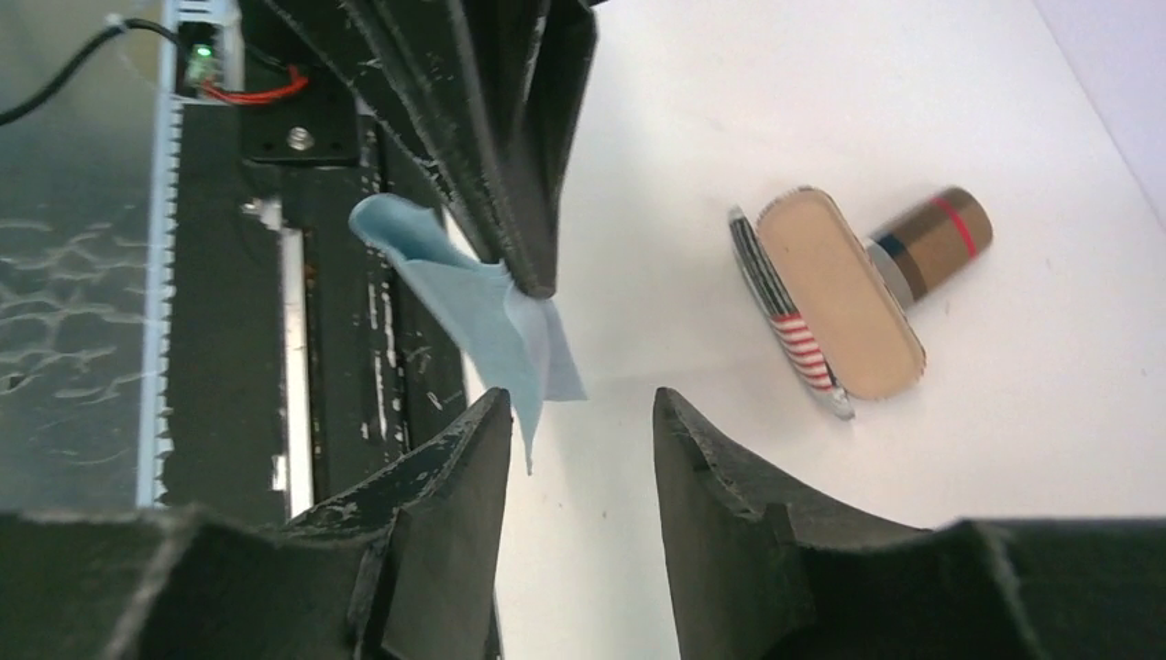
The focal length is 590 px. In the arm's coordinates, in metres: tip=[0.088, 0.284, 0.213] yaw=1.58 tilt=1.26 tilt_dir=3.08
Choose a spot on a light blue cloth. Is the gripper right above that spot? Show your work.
Light blue cloth: pixel (503, 326)
Spot straight below the gripper: (503, 486)
Error right in the image ≈ -0.020 m
Error up in the image ≈ 0.018 m
Image right, in the arm's axes = (cos(yaw), sin(yaw)) = (cos(1.58), sin(1.58)) = (-0.009, 1.000)
Image up, in the arm's axes = (-sin(yaw), cos(yaw)) = (-1.000, -0.009)
Move = error right × image right + error up × image up = -0.020 × (-0.009, 1.000) + 0.018 × (-1.000, -0.009) = (-0.018, -0.020) m
New position = tip + move = (0.088, 0.284) + (-0.018, -0.020) = (0.070, 0.264) m
Length of the move = √((-0.018)² + (-0.020)²) = 0.027 m
Lined up (within 0.02 m)? 0.027 ≥ 0.02, so no
